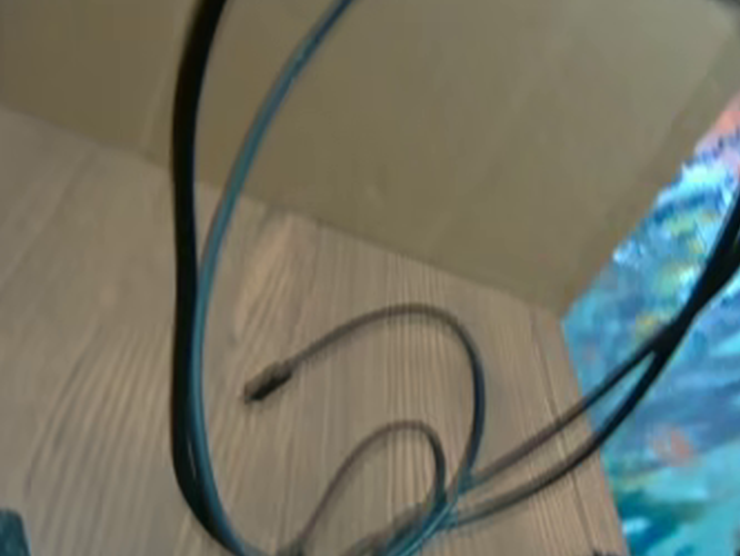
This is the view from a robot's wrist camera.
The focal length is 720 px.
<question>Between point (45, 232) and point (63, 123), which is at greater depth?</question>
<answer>point (63, 123)</answer>
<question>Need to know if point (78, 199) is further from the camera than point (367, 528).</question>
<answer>yes</answer>
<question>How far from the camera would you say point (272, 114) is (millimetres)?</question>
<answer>828</answer>
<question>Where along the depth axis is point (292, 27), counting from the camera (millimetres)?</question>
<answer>780</answer>
